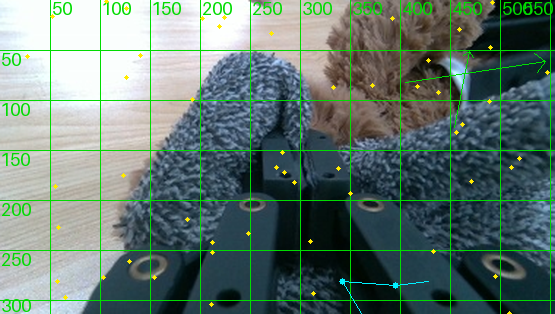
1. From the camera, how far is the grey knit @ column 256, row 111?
0.111 metres
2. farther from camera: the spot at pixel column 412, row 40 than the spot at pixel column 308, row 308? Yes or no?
Yes
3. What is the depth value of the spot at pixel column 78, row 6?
0.290 metres
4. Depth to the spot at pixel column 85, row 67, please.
0.242 metres
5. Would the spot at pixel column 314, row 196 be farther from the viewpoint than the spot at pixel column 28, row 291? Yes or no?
No
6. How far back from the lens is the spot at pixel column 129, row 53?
0.272 metres
